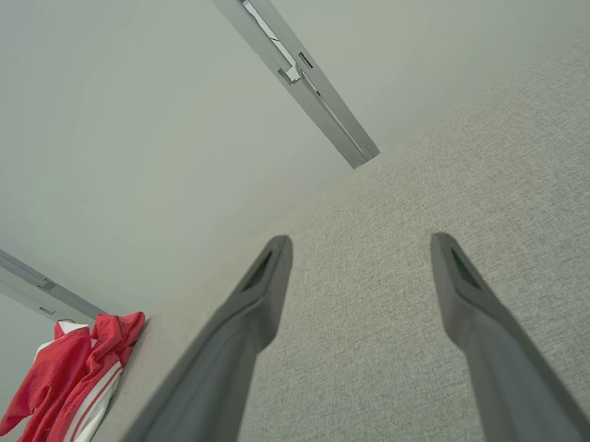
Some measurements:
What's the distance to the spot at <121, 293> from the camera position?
Roughly 1153 mm

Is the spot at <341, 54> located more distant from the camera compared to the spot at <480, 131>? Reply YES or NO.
YES

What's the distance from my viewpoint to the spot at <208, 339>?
Roughly 75 mm

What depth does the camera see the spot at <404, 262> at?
Roughly 259 mm

